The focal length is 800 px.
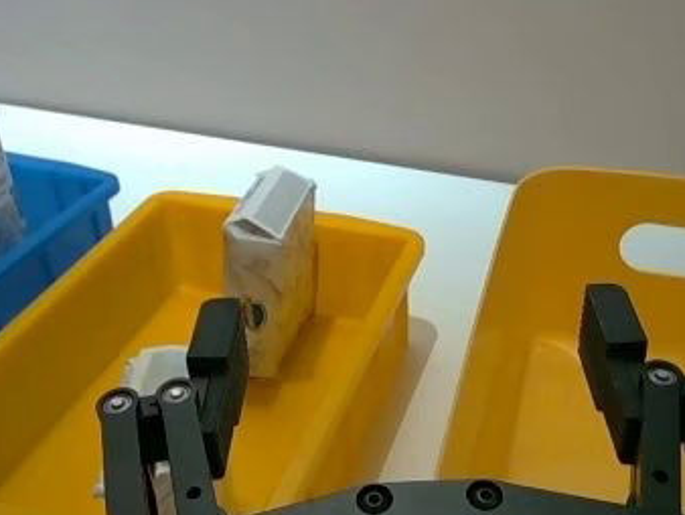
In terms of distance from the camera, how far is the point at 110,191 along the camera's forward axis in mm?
511

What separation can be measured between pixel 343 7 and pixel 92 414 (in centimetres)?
34.7

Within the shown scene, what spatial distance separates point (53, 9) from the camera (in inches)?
27.52

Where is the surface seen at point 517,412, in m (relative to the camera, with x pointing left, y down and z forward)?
(-0.095, 0.083, 0.432)

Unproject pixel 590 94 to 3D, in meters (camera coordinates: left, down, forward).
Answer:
(-0.184, -0.121, 0.576)

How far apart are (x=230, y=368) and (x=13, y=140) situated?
2.056 feet

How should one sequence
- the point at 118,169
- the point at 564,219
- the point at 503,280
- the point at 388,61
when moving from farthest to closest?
the point at 118,169
the point at 388,61
the point at 564,219
the point at 503,280

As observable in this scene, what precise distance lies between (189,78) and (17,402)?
1.212ft

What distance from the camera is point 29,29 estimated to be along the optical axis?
0.72 metres

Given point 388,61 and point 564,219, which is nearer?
point 564,219

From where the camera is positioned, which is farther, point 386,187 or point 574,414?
point 386,187

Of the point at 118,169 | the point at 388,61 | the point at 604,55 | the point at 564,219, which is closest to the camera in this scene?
the point at 564,219

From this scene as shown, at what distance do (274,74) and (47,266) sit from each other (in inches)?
10.51

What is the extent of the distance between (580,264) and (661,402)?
30.5cm

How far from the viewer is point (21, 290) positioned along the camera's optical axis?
1.530 ft

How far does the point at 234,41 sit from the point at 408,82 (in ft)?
0.50

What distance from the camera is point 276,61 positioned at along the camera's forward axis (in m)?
0.65

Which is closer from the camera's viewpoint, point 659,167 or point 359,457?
point 359,457

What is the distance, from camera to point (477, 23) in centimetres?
57.4

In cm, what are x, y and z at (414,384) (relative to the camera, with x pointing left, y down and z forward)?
(-4.1, 7.1, 46.0)

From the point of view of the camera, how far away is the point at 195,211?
0.50m

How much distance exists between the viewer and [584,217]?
16.86 inches

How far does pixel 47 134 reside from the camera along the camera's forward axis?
0.73 m
